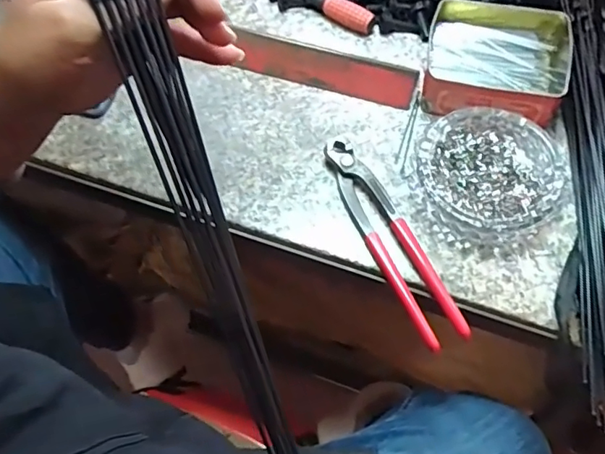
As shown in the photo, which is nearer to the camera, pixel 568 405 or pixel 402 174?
pixel 402 174

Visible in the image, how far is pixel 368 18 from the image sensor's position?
0.556 meters

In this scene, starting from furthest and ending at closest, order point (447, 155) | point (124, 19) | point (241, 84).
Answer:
point (241, 84) > point (447, 155) > point (124, 19)

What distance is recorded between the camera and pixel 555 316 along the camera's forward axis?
16.81 inches

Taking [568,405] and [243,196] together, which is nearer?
[243,196]

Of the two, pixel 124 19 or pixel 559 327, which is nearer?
pixel 124 19

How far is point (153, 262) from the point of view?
3.812ft

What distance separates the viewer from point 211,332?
43.46 inches

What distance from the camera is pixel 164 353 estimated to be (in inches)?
36.32

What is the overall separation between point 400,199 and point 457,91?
112 mm

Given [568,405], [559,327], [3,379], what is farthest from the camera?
[568,405]

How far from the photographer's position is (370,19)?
0.557 meters

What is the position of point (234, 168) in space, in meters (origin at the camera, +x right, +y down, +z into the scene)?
(-0.063, -0.055, 0.501)

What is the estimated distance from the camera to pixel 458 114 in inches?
19.11

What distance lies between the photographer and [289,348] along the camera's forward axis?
115.6cm

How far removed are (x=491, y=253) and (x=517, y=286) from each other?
0.034m

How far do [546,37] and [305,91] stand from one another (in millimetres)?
241

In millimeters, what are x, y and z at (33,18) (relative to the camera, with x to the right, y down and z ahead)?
(-122, -95, 245)

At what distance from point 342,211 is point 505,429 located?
236 mm

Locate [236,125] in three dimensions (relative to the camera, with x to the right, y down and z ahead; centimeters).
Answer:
(-6.4, -9.8, 52.0)

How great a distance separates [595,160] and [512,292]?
13.5 cm

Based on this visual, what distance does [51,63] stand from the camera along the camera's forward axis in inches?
9.89
